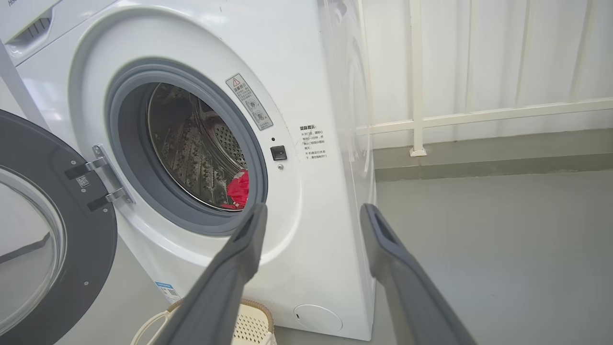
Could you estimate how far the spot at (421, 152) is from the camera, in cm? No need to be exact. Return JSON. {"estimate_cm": 102}
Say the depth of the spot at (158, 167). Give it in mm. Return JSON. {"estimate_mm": 510}
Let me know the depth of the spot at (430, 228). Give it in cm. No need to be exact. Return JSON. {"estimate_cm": 74}
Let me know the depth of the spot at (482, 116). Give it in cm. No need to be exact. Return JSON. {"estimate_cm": 91}
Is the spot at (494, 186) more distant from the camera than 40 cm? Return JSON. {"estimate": true}
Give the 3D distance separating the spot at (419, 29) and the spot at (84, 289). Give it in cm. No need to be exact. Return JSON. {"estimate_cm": 116}
